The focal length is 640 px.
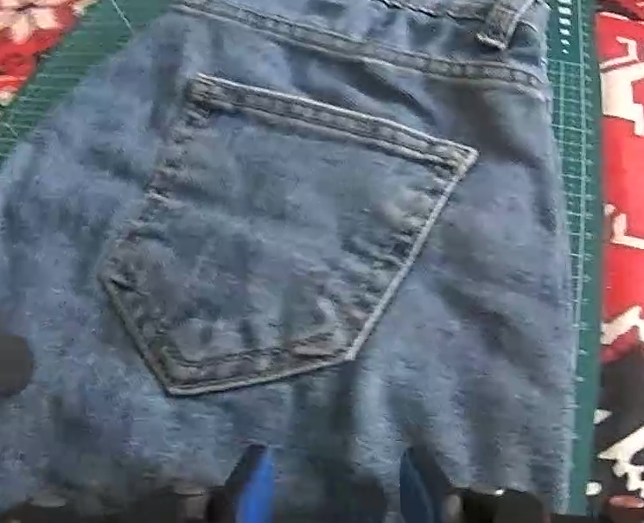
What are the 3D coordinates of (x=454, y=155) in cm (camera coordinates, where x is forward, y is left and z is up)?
(23.7, -4.9, 4.0)

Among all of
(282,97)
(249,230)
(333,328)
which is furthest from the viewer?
(282,97)

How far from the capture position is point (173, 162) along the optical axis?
0.823ft

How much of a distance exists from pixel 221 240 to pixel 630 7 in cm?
28.1

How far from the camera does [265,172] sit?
241 millimetres

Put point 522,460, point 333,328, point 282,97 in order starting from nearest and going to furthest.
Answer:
point 522,460 → point 333,328 → point 282,97

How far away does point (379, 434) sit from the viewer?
0.18 metres

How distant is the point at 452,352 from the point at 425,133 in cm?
9.7

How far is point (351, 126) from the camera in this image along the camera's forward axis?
246 mm

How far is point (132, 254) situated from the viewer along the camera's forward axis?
22.4cm

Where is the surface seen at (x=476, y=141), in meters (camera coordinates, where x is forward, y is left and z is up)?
(0.244, -0.060, 0.047)

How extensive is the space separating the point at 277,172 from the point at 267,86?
0.05 m

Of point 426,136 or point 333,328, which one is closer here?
point 333,328

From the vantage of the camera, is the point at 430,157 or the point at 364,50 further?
the point at 364,50

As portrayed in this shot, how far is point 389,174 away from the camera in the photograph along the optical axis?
233mm

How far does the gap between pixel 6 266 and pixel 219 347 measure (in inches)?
4.04

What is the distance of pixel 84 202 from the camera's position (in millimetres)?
241

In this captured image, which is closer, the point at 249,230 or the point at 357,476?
the point at 357,476

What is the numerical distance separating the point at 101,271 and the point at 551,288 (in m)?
0.16

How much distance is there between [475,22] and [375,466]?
204 mm

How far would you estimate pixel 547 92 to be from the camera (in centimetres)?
24.7

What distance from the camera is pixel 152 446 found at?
0.18 metres

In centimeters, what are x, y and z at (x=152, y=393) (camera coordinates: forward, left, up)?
(19.5, 5.4, -4.1)
